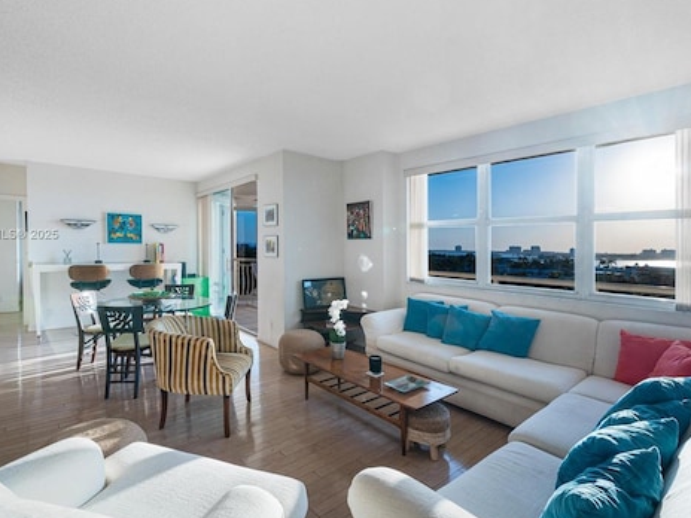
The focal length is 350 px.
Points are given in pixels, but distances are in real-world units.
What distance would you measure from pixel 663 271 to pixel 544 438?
2094mm

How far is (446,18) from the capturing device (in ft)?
6.08

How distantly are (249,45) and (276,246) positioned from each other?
302 cm

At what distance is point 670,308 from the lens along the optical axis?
287 centimetres

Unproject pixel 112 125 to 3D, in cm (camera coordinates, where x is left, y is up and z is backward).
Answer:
(253, 147, -366)

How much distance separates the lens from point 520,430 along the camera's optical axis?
202cm

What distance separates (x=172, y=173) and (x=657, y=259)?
688cm

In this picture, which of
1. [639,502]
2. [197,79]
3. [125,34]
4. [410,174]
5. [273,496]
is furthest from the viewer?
[410,174]

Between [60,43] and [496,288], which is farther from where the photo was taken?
[496,288]

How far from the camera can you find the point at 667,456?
1263 millimetres

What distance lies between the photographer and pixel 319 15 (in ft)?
5.98

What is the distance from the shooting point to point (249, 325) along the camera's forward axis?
6341mm

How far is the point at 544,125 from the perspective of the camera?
3.44 meters

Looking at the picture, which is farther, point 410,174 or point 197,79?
point 410,174

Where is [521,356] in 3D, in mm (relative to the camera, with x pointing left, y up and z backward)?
(-1567, -846, -3169)

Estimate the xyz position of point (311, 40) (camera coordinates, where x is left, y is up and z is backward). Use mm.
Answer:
(209, 1365, -2063)

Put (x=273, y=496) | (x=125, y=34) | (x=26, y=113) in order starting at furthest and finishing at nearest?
(x=26, y=113), (x=125, y=34), (x=273, y=496)

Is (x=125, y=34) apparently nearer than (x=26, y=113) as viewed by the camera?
Yes

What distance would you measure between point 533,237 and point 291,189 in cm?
303

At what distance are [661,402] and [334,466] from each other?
183 centimetres

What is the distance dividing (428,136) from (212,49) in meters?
2.63

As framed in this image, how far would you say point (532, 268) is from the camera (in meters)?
3.73

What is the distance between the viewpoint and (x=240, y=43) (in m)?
2.09
